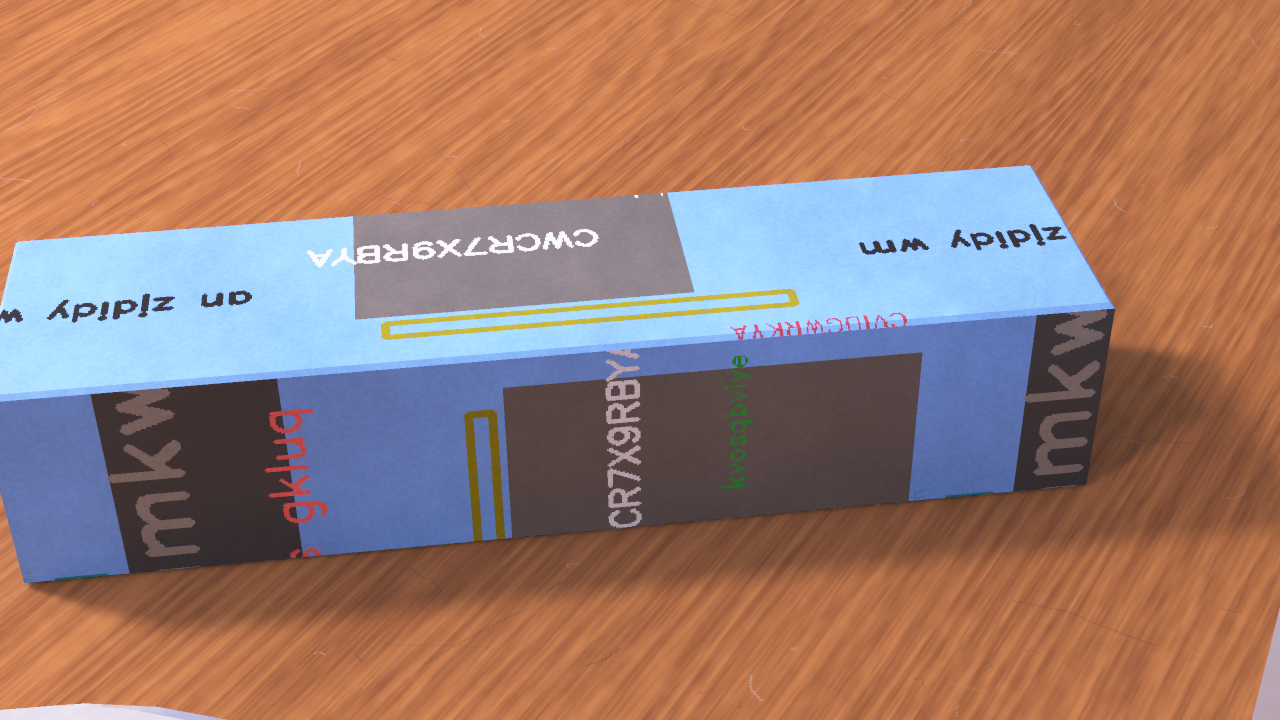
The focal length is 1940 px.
> Need depth of the box at (541, 369) from the camera. Give it in inches.
Around 12.2 inches
> Camera-to-spot at (673, 323) range? Give it in inches.
Around 12.3 inches
> Give me the depth of the spot at (1044, 254). Give it in inches.
Around 13.0 inches
> The spot at (848, 459) and the box at (541, 369): distance? Give it in inches.
Around 2.2 inches
